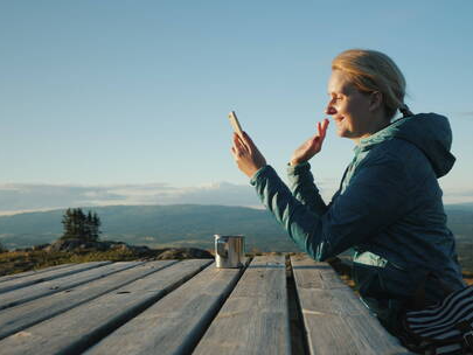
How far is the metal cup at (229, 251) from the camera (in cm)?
334.2
